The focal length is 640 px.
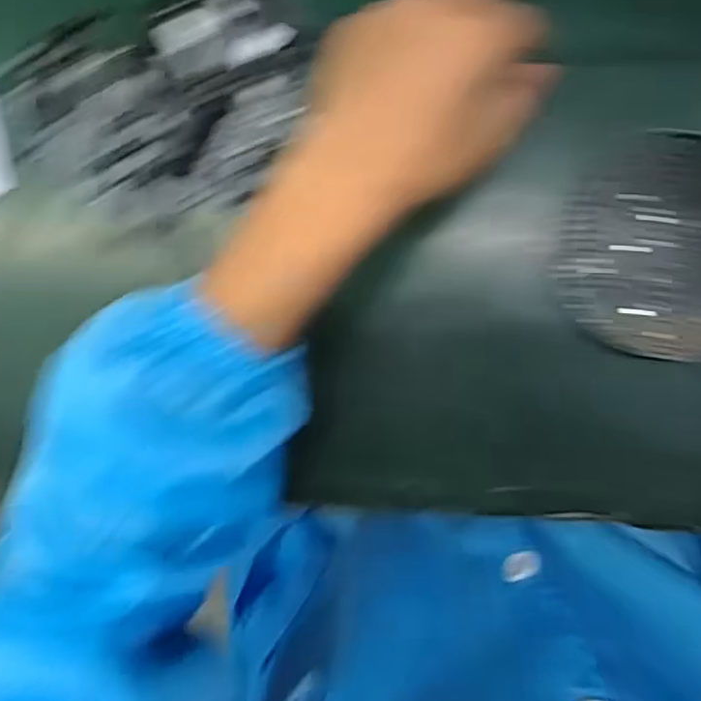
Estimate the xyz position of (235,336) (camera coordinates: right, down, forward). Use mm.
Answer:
(-42, -8, 251)

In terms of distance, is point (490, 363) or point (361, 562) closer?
point (490, 363)

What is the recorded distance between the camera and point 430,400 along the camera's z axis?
358 millimetres

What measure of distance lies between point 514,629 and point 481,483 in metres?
0.070

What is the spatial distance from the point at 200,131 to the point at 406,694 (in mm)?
295

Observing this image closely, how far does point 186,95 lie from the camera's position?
0.348 metres

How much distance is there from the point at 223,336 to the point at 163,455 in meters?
0.047

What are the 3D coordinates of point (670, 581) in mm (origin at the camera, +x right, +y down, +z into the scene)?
(173, 120, 351)

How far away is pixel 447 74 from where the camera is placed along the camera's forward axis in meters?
0.231

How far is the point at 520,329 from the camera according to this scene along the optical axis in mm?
341

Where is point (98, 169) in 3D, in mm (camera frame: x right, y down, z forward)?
(-139, -104, 364)

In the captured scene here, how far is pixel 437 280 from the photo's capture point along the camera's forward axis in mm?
352

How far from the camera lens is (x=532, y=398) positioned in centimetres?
34.3

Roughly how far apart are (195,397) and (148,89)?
20.0 centimetres

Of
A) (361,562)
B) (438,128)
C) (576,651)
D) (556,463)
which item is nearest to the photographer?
(438,128)

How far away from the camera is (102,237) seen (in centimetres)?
36.8

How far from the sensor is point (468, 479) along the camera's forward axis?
1.161 feet

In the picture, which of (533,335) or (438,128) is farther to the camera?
(533,335)

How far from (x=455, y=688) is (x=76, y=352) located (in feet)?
0.714

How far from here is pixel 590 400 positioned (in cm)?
34.2

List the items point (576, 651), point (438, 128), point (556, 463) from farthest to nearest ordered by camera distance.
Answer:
point (556, 463)
point (576, 651)
point (438, 128)

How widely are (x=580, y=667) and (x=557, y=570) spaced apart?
7.8 centimetres

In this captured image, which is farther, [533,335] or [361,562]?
[361,562]
